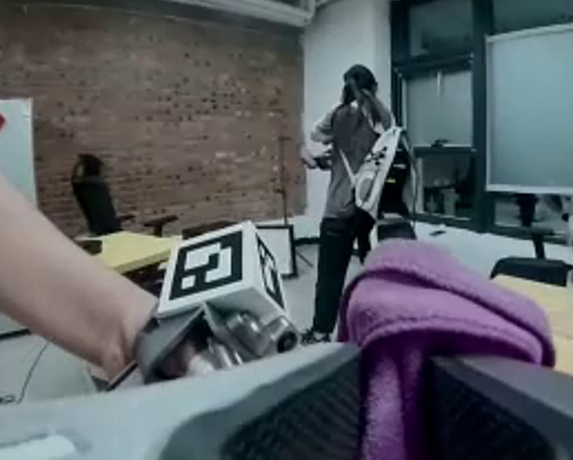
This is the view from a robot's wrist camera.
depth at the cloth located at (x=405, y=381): 96 millimeters
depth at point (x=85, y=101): 2503 millimeters
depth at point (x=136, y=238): 1598 millimeters
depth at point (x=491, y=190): 2186 millimeters
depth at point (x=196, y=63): 2867 millimeters
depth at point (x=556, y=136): 1705 millimeters
